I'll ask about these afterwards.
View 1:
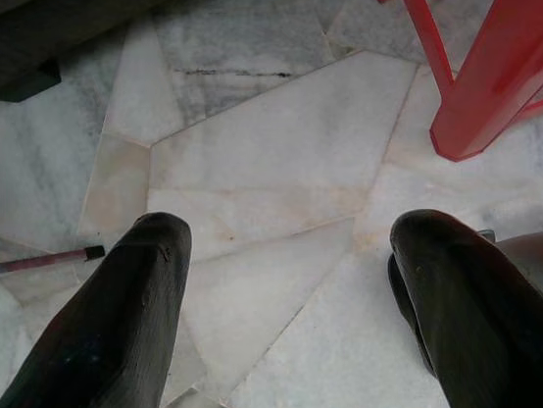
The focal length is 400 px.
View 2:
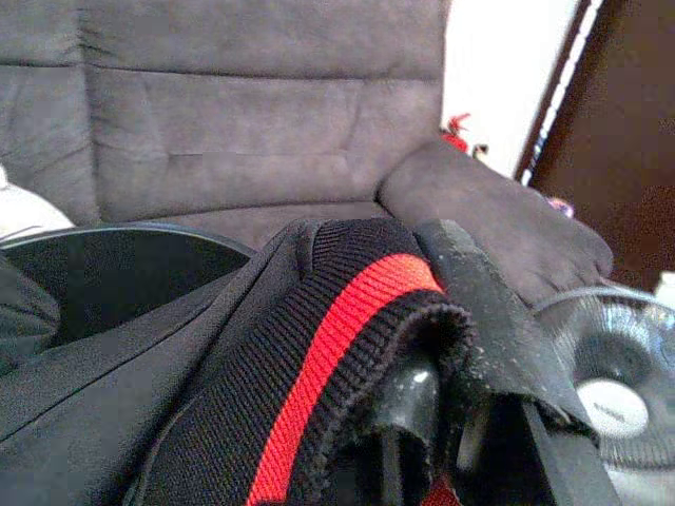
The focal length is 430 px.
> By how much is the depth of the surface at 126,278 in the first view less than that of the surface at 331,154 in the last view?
986 mm.
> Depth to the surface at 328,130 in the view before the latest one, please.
~658 mm.
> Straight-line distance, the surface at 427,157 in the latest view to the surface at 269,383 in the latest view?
~1097 mm.
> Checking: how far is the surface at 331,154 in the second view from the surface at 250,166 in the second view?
~202 mm.
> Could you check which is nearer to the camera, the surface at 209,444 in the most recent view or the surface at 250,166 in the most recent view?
The surface at 209,444 in the most recent view.
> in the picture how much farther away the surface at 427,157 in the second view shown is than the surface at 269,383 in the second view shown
~1040 mm.
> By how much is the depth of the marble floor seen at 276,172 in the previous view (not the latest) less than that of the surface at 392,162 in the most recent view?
449 mm.
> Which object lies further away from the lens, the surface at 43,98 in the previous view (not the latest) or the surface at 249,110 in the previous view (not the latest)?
The surface at 43,98 in the previous view (not the latest).
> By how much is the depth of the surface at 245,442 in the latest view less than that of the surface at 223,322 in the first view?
605 mm.
